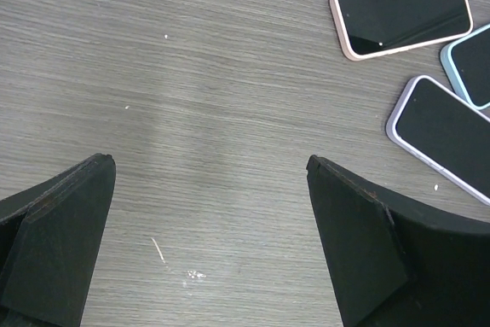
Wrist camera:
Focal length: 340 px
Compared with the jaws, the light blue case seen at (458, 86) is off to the right.
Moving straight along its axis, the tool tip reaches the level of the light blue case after 16.3 centimeters.
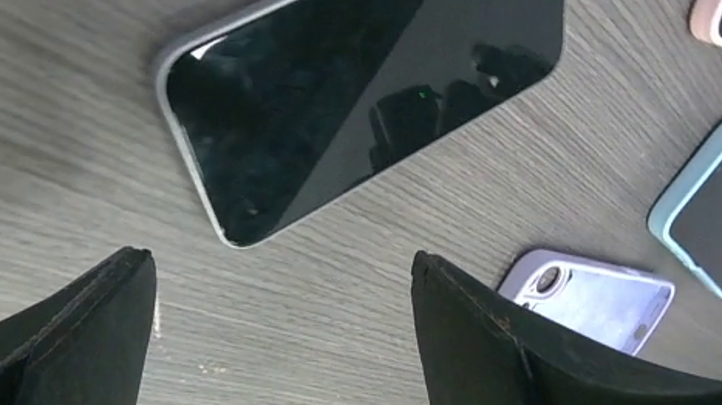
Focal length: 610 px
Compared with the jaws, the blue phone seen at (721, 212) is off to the right.
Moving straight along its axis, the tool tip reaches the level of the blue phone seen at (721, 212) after 11.9 centimeters.
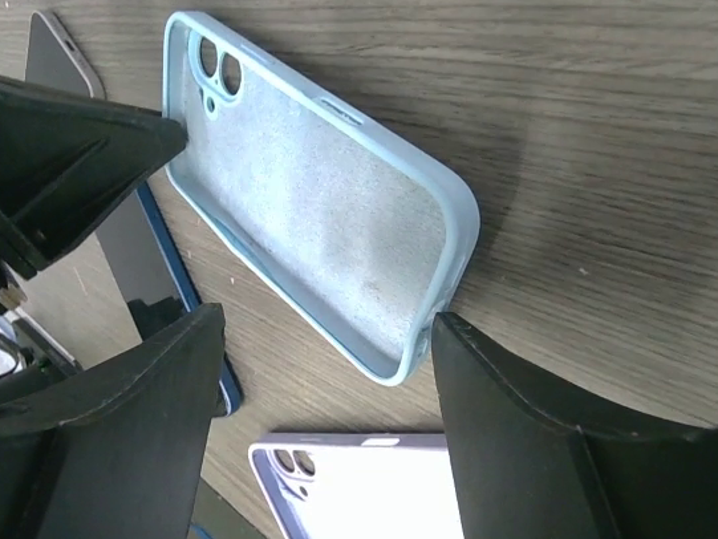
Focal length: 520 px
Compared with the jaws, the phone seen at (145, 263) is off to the left.
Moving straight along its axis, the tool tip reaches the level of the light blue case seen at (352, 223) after 3.8 centimeters.
